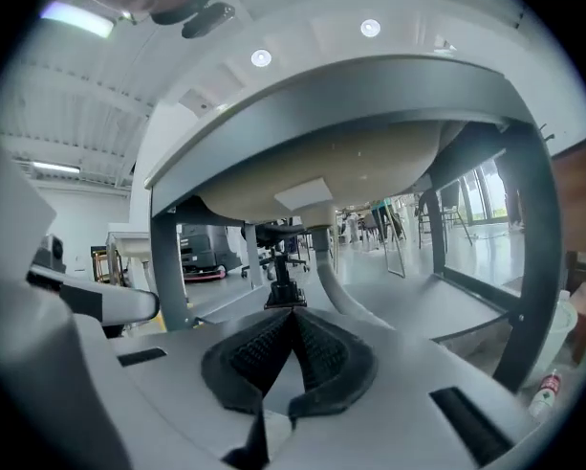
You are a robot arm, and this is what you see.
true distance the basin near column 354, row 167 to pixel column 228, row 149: 0.154 m
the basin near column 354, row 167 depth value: 0.170 m
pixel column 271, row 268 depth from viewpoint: 1.212 m
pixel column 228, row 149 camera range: 0.138 m
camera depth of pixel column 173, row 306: 0.249 m
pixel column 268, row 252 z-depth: 1.592 m
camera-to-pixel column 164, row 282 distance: 0.244 m
